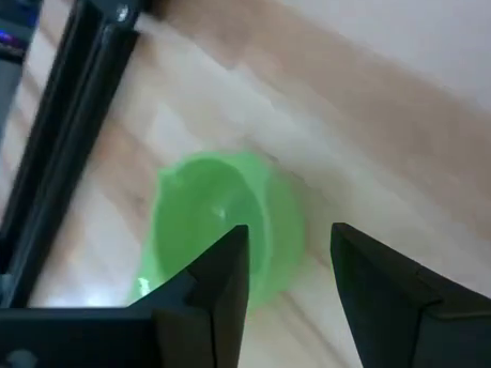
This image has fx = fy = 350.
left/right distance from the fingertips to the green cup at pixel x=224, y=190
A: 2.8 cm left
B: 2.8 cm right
A
